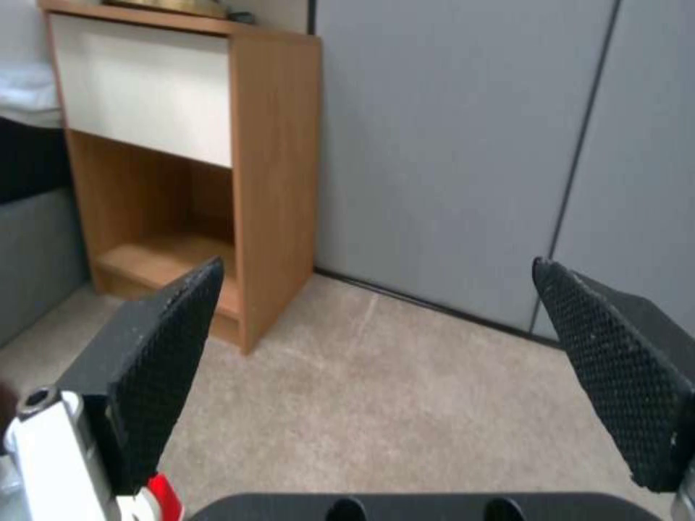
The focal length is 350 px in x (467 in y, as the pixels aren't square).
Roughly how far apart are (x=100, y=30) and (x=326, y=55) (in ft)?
1.333

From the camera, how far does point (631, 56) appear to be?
581mm

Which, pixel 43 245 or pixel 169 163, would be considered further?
pixel 169 163

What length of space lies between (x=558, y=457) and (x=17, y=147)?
3.282 feet

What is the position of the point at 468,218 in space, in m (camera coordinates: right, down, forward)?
(0.257, -0.068, 0.743)

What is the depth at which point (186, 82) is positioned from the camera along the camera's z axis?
54.9 centimetres

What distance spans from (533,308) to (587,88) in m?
0.336

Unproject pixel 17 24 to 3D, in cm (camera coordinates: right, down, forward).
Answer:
(-53.9, -29.2, 58.0)

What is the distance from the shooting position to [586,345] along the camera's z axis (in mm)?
96

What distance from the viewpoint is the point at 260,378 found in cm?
64.5

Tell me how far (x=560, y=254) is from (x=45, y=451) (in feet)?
2.664

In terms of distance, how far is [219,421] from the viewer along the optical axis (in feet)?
1.869

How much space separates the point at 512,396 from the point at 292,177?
1.747 ft

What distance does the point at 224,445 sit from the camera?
0.540 metres

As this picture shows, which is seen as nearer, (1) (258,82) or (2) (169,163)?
(1) (258,82)

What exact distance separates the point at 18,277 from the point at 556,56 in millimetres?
1016

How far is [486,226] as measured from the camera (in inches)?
28.83

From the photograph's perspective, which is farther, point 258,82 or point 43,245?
point 43,245

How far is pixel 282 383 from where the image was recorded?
0.642 m

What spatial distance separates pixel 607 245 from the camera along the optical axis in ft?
2.215

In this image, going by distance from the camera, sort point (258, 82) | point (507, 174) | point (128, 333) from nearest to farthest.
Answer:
point (128, 333) < point (258, 82) < point (507, 174)

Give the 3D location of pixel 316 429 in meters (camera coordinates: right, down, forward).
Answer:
(-0.049, 0.205, 0.575)

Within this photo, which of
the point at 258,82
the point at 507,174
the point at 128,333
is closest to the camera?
the point at 128,333
